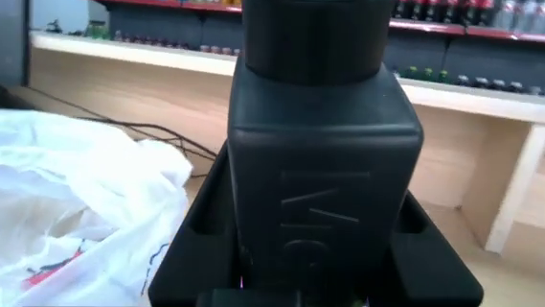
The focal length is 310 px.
**Question:** Depth of the spot at pixel x=89, y=141 from the viewer?
**Answer:** ~31.4 centimetres

**Question:** What's the depth of the spot at pixel x=111, y=264 in this frame?
**Answer:** ~18.3 centimetres

**Question:** Camera distance of the spot at pixel x=29, y=188?
**Answer:** ~30.7 centimetres

**Question:** So how far away from us is the black bottle near x=324, y=153 in this picture?
**Answer:** ~5.5 centimetres

**Question:** What distance separates the spot at pixel x=130, y=85 from the camera?
**Answer:** ~57.1 centimetres

**Question:** Estimate how far from the lens the spot at pixel x=510, y=5 is.
**Answer:** ~162.2 centimetres

**Question:** Between the spot at pixel x=510, y=5 and the black bottle near x=324, y=153, what's the distance?
**Answer:** ~213.6 centimetres

